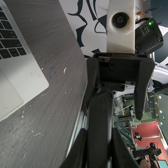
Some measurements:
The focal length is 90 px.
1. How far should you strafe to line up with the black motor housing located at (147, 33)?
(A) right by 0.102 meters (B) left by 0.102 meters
A
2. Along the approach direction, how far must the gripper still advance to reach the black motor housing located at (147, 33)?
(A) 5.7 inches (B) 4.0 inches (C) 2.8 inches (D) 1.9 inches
A
